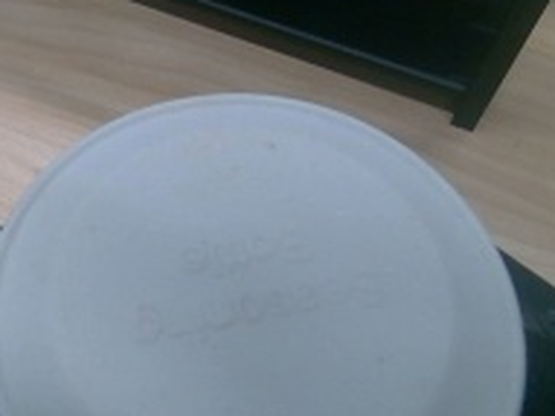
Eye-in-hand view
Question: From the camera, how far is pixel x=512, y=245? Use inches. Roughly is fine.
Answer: 10 in

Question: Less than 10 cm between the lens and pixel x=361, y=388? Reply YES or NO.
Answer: YES

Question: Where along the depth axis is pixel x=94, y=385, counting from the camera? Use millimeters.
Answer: 67 mm

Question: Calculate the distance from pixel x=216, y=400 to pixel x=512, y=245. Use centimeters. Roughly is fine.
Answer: 21 cm

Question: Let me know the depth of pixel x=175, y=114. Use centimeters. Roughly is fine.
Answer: 9 cm

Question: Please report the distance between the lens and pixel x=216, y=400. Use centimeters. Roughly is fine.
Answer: 7 cm

